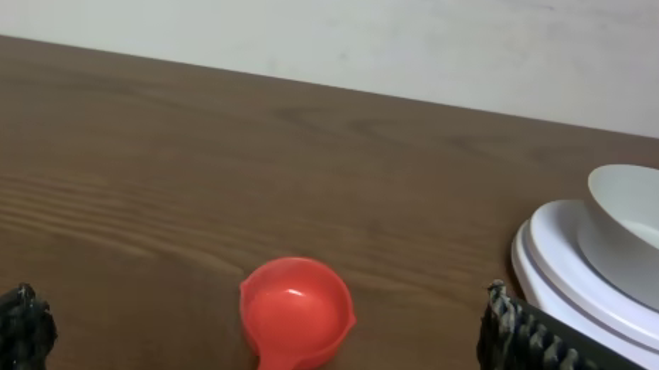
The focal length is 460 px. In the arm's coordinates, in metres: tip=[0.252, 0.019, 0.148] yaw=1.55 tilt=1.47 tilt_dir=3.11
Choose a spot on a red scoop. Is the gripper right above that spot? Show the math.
Red scoop: at (296, 298)
Going straight down, the gripper lands: below the image
Gap right in the image ≈ 0.036 m
Gap up in the image ≈ 0.144 m
Image right, in the arm's axes = (cos(yaw), sin(yaw)) = (cos(1.55), sin(1.55)) = (0.021, 1.000)
Image up, in the arm's axes = (-sin(yaw), cos(yaw)) = (-1.000, 0.021)
Move = gap right · image right + gap up · image up = 0.036 · (0.021, 1.000) + 0.144 · (-1.000, 0.021) = (-0.143, 0.039) m
Goal = tip + move = (0.252, 0.019) + (-0.143, 0.039) = (0.109, 0.058) m
Distance to move = √((-0.143)² + 0.039²) = 0.148 m
Lined up (within 0.02 m)? 0.148 ≥ 0.02, so no
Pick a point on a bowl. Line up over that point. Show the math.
Bowl: at (649, 223)
Going straight down, the gripper lands: below the image
Gap right in the image ≈ 0.304 m
Gap up in the image ≈ 0.205 m
Image right, in the arm's axes = (cos(yaw), sin(yaw)) = (cos(1.55), sin(1.55)) = (0.021, 1.000)
Image up, in the arm's axes = (-sin(yaw), cos(yaw)) = (-1.000, 0.021)
Move = gap right · image right + gap up · image up = 0.304 · (0.021, 1.000) + 0.205 · (-1.000, 0.021) = (-0.199, 0.308) m
Goal = tip + move = (0.252, 0.019) + (-0.199, 0.308) = (0.053, 0.327) m
Distance to move = √((-0.199)² + 0.308²) = 0.367 m
Lined up before the move (within 0.02 m)? 0.367 ≥ 0.02, so no
